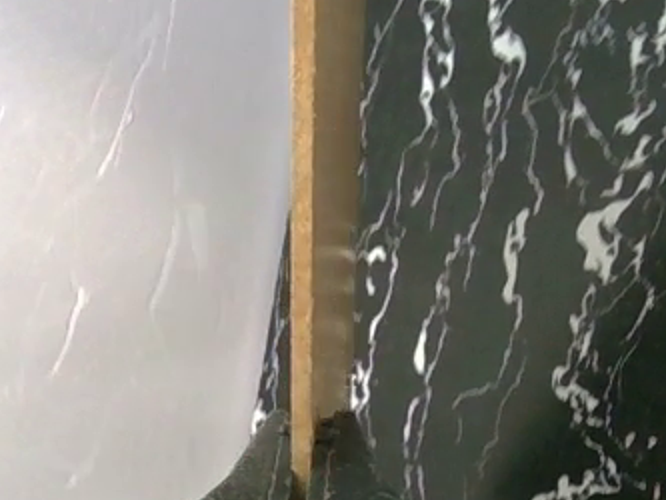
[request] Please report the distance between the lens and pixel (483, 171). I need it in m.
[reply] 0.517 m
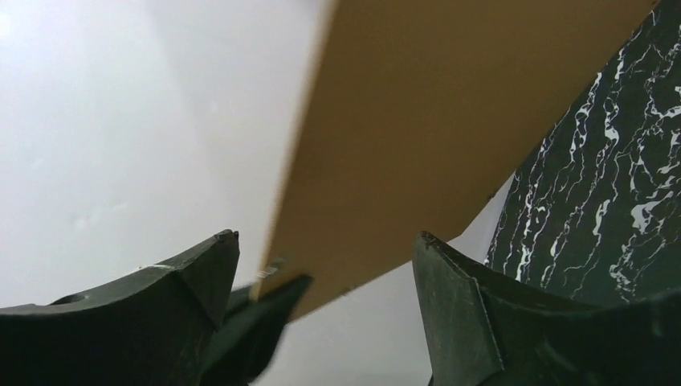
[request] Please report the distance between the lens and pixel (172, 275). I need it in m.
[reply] 0.091 m
